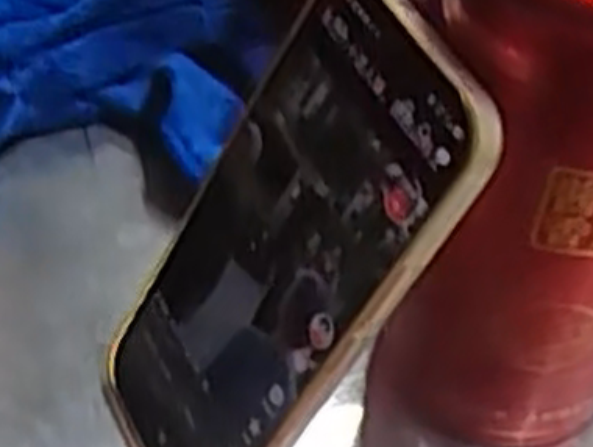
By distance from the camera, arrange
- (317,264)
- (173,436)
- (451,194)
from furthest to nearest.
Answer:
(173,436) → (317,264) → (451,194)

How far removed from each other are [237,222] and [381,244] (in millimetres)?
55

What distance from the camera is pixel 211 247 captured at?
0.342 metres

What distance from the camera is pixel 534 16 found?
0.900 ft

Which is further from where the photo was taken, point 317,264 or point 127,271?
point 127,271

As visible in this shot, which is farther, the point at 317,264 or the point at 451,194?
the point at 317,264

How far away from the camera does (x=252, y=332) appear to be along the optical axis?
0.329 metres

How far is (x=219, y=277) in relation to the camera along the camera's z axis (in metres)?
0.339

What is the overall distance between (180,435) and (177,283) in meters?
0.045

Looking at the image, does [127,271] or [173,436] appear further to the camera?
[127,271]

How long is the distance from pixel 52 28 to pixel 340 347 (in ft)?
0.692

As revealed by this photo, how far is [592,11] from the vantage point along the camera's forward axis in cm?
26.4

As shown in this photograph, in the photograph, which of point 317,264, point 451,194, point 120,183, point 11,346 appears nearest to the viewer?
point 451,194

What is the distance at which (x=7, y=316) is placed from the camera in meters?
0.404

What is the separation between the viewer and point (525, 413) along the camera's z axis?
14.25 inches

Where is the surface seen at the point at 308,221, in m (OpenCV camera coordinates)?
(0.003, -0.001, 0.312)

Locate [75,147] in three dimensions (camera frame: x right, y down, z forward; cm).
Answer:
(-8.5, -2.9, 46.4)

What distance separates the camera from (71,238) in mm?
429

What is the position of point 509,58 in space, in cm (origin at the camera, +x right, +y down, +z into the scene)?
(5.0, -3.9, 28.6)

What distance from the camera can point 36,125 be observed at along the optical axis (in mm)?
459

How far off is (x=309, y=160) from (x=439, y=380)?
0.094m

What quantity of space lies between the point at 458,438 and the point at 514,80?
13.5 centimetres

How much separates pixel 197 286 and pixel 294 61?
0.073 metres
